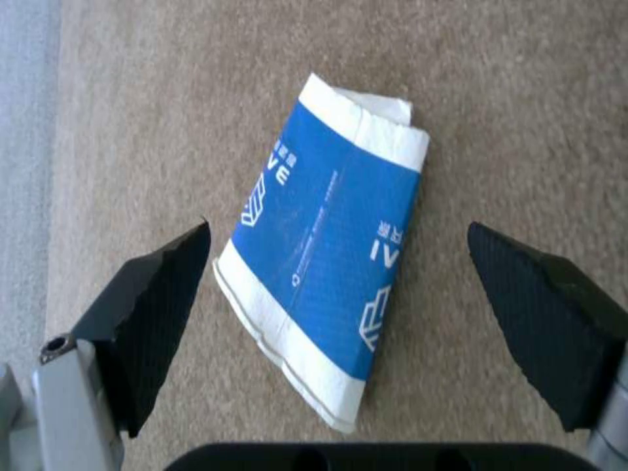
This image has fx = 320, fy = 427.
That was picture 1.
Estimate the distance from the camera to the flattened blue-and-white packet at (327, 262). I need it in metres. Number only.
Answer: 0.166
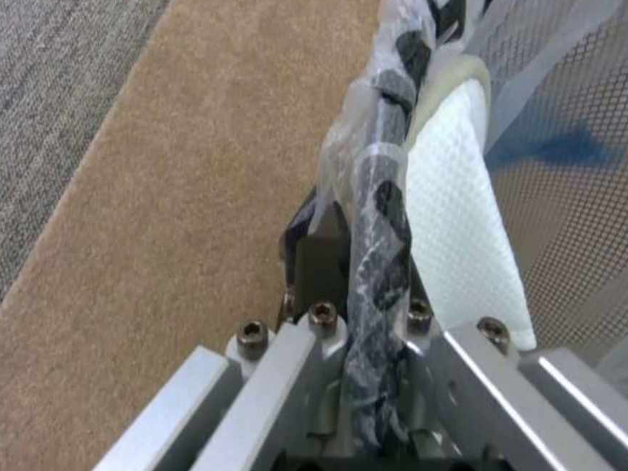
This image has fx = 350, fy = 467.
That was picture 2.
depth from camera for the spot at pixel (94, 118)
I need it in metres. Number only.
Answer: 0.419
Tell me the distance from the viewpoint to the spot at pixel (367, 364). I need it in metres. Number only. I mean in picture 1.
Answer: 0.149
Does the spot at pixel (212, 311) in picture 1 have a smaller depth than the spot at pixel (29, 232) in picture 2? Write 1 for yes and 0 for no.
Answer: 1
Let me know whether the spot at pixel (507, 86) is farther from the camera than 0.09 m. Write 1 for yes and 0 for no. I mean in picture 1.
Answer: 1
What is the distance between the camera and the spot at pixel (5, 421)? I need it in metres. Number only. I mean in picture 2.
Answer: 0.318
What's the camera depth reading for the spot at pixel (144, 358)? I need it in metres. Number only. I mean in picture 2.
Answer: 0.358
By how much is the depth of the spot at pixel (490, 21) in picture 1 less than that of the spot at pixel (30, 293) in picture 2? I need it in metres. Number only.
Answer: 0.211
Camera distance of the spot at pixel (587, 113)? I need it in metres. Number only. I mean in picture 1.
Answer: 0.115
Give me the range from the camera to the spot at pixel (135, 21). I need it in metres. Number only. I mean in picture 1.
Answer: 0.382
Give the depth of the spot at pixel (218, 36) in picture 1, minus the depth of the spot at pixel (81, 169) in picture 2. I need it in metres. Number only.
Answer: -0.116
